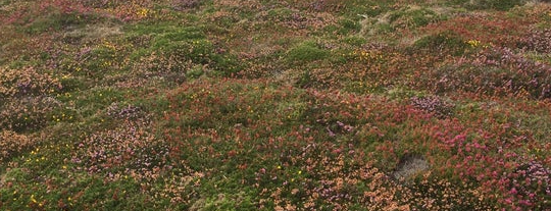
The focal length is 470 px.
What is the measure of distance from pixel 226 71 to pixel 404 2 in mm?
15693

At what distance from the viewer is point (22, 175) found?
1454 cm

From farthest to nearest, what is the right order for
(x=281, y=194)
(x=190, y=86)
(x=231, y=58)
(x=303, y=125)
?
(x=231, y=58)
(x=190, y=86)
(x=303, y=125)
(x=281, y=194)

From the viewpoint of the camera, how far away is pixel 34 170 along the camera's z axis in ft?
48.7

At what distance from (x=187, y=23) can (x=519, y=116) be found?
63.9 feet

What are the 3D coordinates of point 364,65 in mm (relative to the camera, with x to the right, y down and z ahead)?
(4202, -1872, 21905)

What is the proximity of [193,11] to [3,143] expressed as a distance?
17.8 m

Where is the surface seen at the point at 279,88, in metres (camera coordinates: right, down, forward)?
(0.16, -0.72, 19.58)

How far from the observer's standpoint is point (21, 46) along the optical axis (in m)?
25.2

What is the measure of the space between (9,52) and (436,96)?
67.8ft

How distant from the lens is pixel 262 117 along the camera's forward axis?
1684cm

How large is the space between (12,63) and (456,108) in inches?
775

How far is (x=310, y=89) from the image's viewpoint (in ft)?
64.0

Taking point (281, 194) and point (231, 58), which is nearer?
point (281, 194)

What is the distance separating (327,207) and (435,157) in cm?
381

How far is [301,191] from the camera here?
44.0ft

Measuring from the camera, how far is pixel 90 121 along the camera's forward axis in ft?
57.5

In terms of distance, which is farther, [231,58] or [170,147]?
[231,58]

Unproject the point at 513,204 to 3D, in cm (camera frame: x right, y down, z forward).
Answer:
(623, 259, 1193)

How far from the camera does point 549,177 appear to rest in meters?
12.7

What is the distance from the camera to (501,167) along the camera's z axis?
13.1m

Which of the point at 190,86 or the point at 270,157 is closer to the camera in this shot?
the point at 270,157

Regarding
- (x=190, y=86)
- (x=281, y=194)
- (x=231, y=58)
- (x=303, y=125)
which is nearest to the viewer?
(x=281, y=194)
